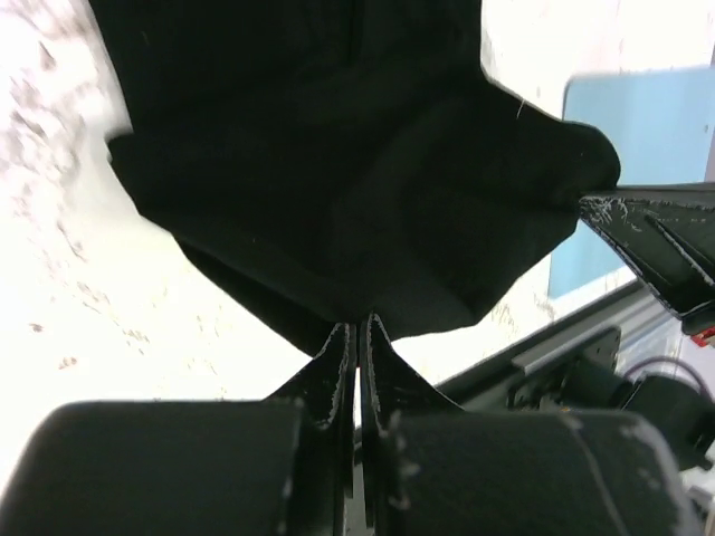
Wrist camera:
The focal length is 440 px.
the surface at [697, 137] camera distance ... 53.5 cm.
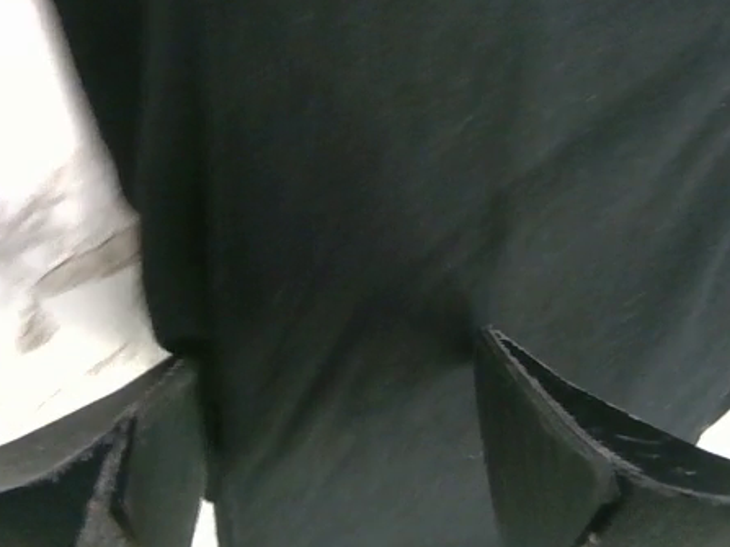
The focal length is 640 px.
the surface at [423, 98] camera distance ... 13.7 cm.
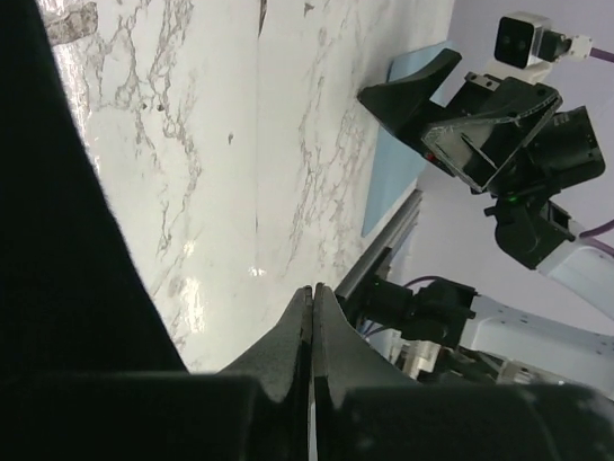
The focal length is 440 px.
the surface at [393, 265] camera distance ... 79.9 cm.
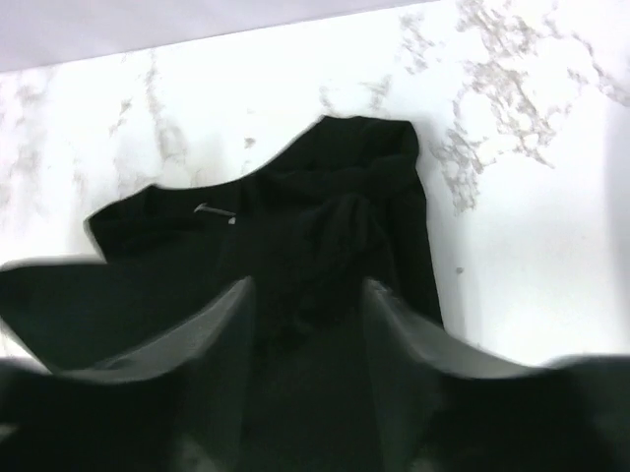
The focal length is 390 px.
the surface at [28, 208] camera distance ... 37.1 cm.
